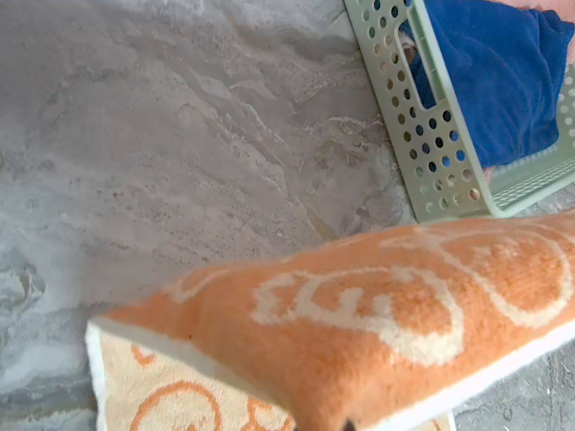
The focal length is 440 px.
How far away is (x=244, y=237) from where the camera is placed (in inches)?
11.58

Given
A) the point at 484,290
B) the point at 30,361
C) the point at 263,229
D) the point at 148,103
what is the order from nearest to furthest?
the point at 484,290 < the point at 30,361 < the point at 148,103 < the point at 263,229

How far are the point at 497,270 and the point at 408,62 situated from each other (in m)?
0.255

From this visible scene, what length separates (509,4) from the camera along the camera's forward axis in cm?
45.0

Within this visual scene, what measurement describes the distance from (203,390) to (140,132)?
0.484 ft

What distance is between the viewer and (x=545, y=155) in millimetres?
511

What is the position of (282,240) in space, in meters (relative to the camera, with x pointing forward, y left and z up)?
(0.308, 0.002, -0.016)

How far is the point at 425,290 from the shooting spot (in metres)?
0.123

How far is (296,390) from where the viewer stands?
93 millimetres

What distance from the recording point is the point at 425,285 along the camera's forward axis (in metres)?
0.125

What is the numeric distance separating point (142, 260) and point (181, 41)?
0.139 m

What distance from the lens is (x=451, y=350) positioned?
11.3 centimetres

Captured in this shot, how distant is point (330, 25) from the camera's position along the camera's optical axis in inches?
14.63

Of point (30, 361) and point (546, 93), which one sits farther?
point (546, 93)

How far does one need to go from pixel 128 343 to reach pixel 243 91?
171mm

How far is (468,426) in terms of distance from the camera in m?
0.365

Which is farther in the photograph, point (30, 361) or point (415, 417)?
point (30, 361)

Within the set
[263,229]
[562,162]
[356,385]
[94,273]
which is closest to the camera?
[356,385]

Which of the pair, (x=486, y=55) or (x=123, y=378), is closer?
(x=123, y=378)

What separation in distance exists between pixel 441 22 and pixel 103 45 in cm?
29.5

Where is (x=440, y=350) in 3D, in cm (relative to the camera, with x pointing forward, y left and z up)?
(11.2, -4.0, -3.3)

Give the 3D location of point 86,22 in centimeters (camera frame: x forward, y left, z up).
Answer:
(26.9, 11.9, 10.8)

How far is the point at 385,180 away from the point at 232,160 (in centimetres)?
13.9
